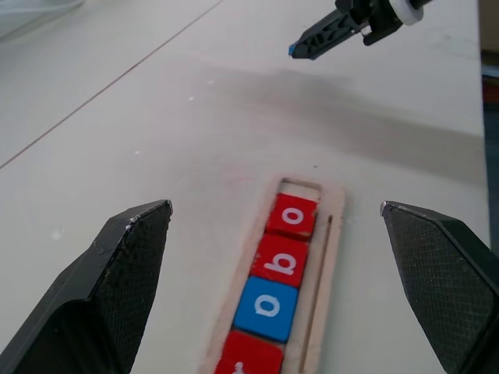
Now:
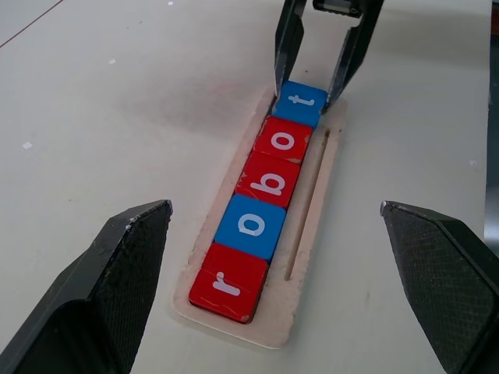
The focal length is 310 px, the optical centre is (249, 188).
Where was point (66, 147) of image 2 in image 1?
[89, 228]
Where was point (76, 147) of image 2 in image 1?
[98, 228]
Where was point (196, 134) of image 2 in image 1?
[210, 213]
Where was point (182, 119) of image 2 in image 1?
[197, 198]
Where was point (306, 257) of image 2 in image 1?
[321, 338]
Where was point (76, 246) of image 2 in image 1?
hidden
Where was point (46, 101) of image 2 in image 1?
[71, 183]
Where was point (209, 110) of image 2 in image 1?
[222, 189]
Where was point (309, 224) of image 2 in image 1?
[321, 303]
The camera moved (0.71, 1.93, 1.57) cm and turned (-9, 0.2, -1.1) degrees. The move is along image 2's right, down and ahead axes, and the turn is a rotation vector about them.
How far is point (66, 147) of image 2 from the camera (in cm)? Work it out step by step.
In image 1: (89, 228)
Lens distortion: small
With the camera's turn undone = (89, 228) rotated by (9, -0.2, 1.1) degrees = (88, 176)
Disparity in y = 176 - 147 = 29 px
Pixels from centre = 176 - 188 = -12 px
Depth = (focal length × move down - pixels from centre × move ahead) / disparity = (310 × 1.93 - (-12) × 1.57) / 29 = (598.3 - (-18.84)) / 29 = 617.14 / 29 = 21.3 cm
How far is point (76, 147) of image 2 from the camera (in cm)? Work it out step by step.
In image 1: (98, 228)
Lens distortion: small
With the camera's turn undone = (98, 228) rotated by (9, -0.2, 1.1) degrees = (97, 176)
Disparity in y = 176 - 147 = 29 px
Pixels from centre = 176 - 188 = -12 px
Depth = (focal length × move down - pixels from centre × move ahead) / disparity = (310 × 1.93 - (-12) × 1.57) / 29 = (598.3 - (-18.84)) / 29 = 617.14 / 29 = 21.3 cm
